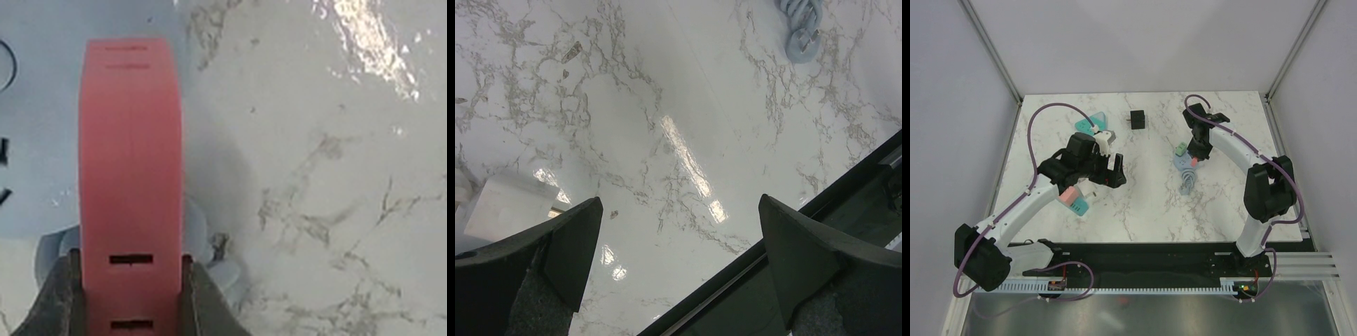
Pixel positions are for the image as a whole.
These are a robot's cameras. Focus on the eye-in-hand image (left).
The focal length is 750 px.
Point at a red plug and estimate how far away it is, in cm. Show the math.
Position in the image: (132, 210)
Edges: (81, 224), (180, 224)
Size in pixels = 180 − 81 = 99 px
True size ≈ 1.6 cm
Depth = focal length × true size / size in pixels = 750 × 1.6 / 99 = 12.1 cm
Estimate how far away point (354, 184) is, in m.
0.23
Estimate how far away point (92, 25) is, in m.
0.18
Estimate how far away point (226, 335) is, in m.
0.10
